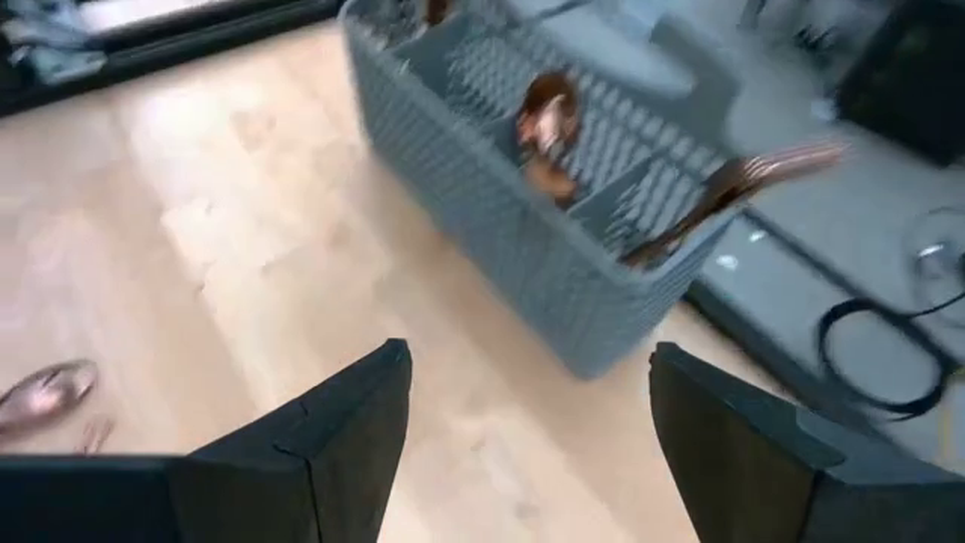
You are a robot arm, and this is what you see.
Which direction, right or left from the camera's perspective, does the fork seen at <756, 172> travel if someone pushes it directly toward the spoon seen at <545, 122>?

left

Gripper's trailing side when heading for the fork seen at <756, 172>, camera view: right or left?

left

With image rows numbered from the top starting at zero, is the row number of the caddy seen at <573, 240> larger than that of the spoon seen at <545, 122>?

yes

